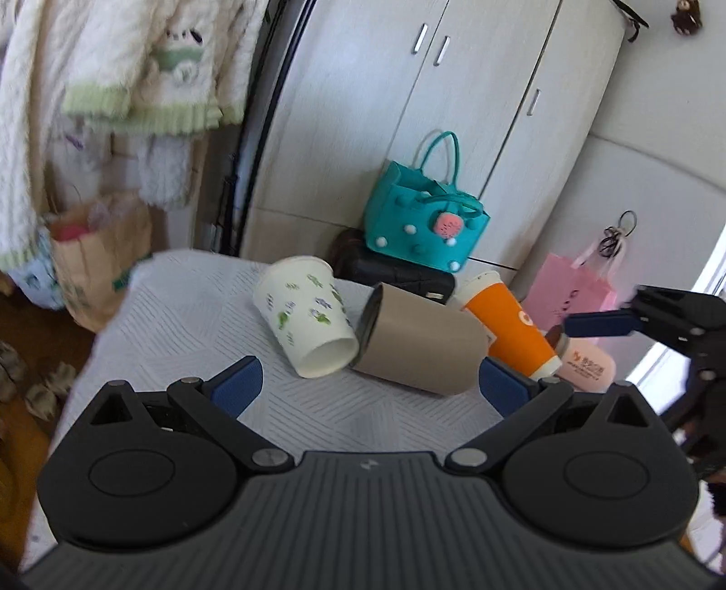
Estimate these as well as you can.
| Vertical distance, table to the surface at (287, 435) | 0.0 cm |
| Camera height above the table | 19.7 cm |
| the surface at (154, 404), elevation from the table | 10.9 cm |
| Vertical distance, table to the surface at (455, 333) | 6.4 cm |
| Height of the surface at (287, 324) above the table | 3.6 cm |
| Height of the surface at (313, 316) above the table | 4.9 cm |
